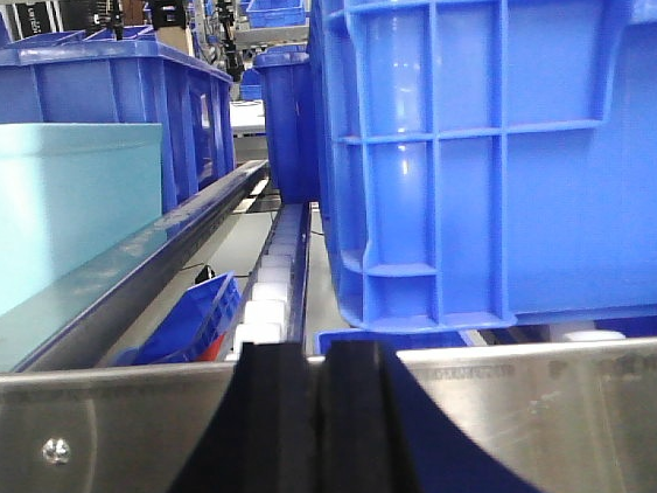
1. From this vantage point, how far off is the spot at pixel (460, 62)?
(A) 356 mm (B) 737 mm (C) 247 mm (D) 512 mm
(C) 247 mm
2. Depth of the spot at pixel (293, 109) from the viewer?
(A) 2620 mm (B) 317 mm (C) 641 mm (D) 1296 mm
(C) 641 mm
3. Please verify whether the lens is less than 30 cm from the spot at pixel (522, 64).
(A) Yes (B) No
(A) Yes
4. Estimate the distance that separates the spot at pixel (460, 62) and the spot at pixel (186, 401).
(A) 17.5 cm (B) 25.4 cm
(A) 17.5 cm
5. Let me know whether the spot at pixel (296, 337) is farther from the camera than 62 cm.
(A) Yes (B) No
(B) No
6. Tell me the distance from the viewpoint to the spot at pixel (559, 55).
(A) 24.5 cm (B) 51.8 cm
(A) 24.5 cm
